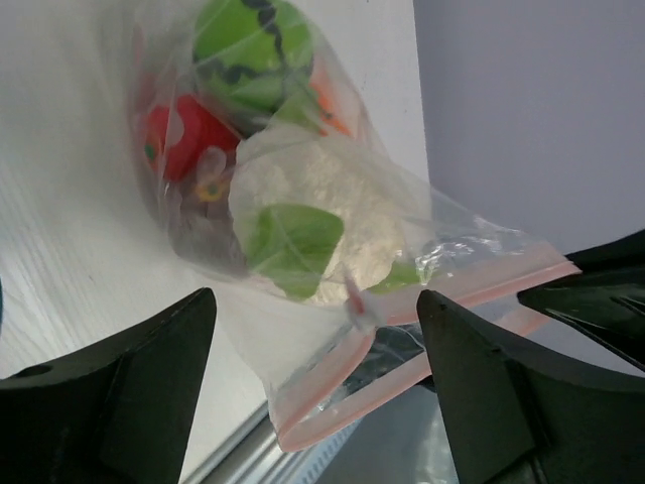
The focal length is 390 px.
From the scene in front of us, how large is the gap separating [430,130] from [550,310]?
25.16 inches

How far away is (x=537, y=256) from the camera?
0.579 feet

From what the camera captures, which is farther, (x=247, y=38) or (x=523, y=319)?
(x=247, y=38)

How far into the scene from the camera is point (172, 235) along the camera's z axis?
31.6cm

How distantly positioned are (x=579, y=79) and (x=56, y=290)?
2.336ft

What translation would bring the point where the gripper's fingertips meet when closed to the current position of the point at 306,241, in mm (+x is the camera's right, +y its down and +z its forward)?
(-7, -21, 53)

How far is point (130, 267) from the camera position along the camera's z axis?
0.987 ft

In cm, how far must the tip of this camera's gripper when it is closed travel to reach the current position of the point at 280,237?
6.5

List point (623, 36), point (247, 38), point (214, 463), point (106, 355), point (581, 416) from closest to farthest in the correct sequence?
point (581, 416), point (106, 355), point (247, 38), point (214, 463), point (623, 36)

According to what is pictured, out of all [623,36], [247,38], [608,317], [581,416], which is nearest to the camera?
[581,416]

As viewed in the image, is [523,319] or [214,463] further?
[214,463]

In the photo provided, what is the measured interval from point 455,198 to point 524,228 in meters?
0.141

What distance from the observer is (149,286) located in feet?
1.033

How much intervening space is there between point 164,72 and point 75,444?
305 mm

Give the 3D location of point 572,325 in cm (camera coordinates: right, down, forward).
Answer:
(11.5, 3.7, 18.0)

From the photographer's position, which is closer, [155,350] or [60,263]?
[155,350]

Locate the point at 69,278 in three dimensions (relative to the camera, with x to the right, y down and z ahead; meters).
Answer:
(-0.176, 0.023, 0.268)

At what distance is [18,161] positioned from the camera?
0.788ft

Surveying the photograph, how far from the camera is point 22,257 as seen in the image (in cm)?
24.7

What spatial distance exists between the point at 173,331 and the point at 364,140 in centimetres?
46.6

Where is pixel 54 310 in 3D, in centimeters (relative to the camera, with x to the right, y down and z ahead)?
(-18.2, 4.4, 26.3)

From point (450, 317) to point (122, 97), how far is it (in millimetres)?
282

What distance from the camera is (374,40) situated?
52.6 cm

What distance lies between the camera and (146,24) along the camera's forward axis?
0.291 m

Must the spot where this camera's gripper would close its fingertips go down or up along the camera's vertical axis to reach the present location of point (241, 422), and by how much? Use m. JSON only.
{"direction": "down", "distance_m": 0.166}

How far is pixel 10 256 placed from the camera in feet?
0.792

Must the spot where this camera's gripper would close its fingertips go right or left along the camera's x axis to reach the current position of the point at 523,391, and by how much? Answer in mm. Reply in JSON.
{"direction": "right", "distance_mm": 38}
